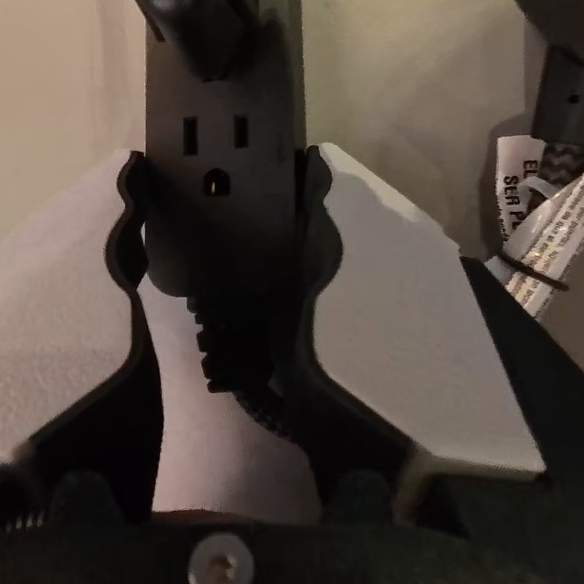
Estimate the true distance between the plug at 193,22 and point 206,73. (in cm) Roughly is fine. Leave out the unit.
2

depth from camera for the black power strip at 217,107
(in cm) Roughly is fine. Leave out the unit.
12

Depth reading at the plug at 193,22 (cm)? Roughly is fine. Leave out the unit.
10

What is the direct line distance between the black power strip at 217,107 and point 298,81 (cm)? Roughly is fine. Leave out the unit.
2

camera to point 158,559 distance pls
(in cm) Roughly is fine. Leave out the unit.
5

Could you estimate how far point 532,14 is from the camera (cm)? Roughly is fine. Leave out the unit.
10

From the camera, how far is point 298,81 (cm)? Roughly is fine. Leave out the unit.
12

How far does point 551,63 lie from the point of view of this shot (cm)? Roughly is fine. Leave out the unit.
11

